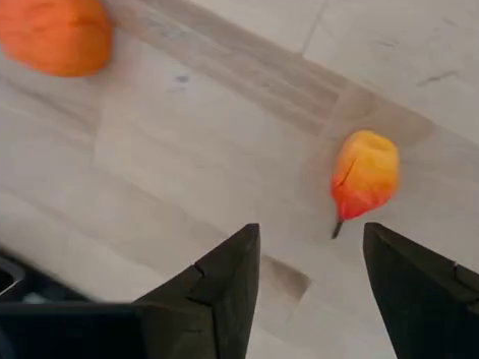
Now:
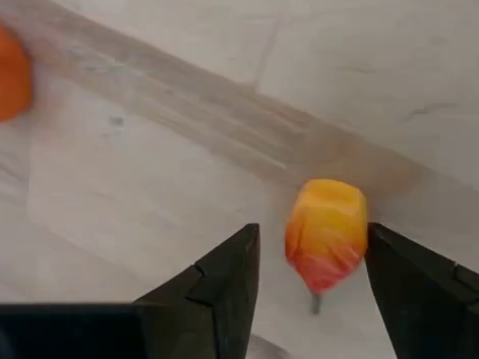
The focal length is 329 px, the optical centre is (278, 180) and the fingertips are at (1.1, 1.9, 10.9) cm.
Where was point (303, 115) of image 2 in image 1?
[339, 78]
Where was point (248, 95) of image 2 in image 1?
[296, 60]
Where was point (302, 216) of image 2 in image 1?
[351, 157]
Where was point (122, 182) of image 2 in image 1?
[182, 131]
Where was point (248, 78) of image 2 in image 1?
[297, 47]
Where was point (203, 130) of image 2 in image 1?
[256, 88]
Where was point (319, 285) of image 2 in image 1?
[350, 213]
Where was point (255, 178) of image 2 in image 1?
[297, 130]
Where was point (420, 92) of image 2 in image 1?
[435, 64]
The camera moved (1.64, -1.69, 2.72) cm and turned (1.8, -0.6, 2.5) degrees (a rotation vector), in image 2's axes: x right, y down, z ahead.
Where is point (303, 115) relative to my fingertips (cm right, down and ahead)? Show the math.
Same point in image 1: (339, 78)
Lens distortion: small
Without the rotation = (339, 78) rotated by (-1.8, 0.6, -2.5) degrees = (338, 86)
Disparity in x = 338 - 303 = 35 px
Pixels from centre = 338 - 278 = 60 px
Depth = (focal length * move right - pixels from centre * move ahead) / disparity = (329 * 1.64 - 60 * 2.72) / 35 = (539.56 - 163.2) / 35 = 376.36 / 35 = 10.8 cm
Right of the camera = (x - centre x) * depth / focal length = (303 - 278) * 10.8 / 329 = 0.8 cm
Down from the camera = (y - centre y) * depth / focal length = (115 - 180) * 10.8 / 329 = -2.1 cm
Offset = (right, down, depth) - fingertips = (0.8, -2.1, 10.8) - (1.1, 1.9, 10.9) = (-0.3, -4.0, -0.1) cm
Between the fingers? no
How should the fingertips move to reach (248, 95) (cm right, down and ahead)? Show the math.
Same point in image 1: (296, 60)
Lens distortion: small
Without the rotation = (296, 60) rotated by (-1.8, 0.6, -2.5) degrees = (294, 71)
Disparity in x = 294 - 248 = 46 px
Pixels from centre = 294 - 278 = 16 px
Depth = (focal length * move right - pixels from centre * move ahead) / disparity = (329 * 1.64 - 16 * 2.72) / 46 = (539.56 - 43.52) / 46 = 496.04 / 46 = 10.8 cm
Right of the camera = (x - centre x) * depth / focal length = (248 - 278) * 10.8 / 329 = -1.0 cm
Down from the camera = (y - centre y) * depth / focal length = (95 - 180) * 10.8 / 329 = -2.8 cm
Offset = (right, down, depth) - fingertips = (-1.0, -2.8, 10.8) - (1.1, 1.9, 10.9) = (-2.1, -4.7, -0.1) cm
Between the fingers? no
